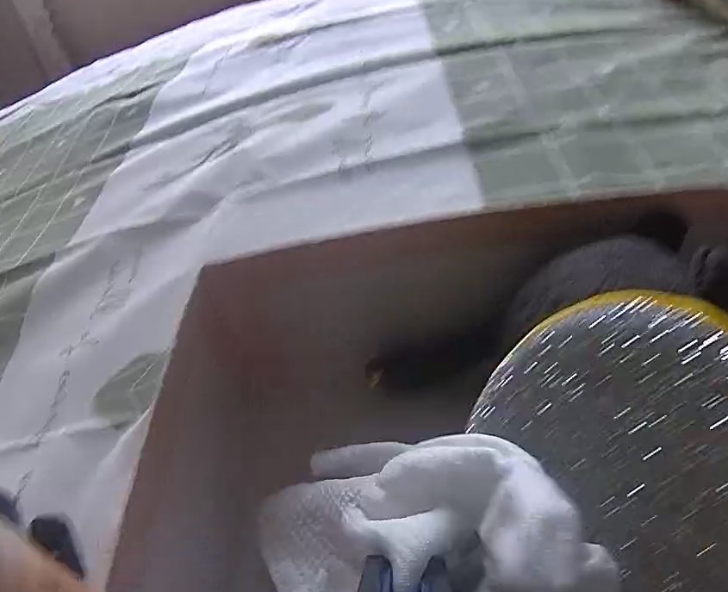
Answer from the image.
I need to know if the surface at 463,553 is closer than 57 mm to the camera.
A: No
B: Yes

A

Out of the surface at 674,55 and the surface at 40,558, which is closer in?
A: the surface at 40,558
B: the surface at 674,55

A

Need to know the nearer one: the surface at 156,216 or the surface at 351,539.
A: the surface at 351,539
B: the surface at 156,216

A

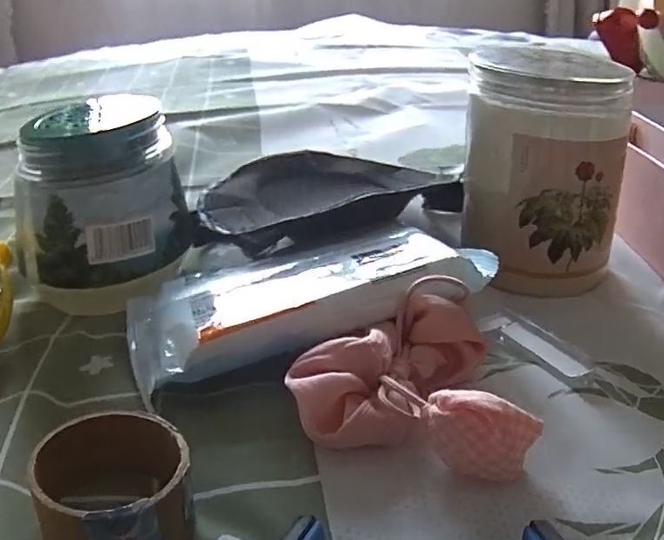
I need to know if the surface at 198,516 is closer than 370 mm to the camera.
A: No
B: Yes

B

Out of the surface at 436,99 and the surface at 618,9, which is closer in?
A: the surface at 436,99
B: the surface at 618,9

A

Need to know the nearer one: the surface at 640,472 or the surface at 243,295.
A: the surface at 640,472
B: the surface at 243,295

A

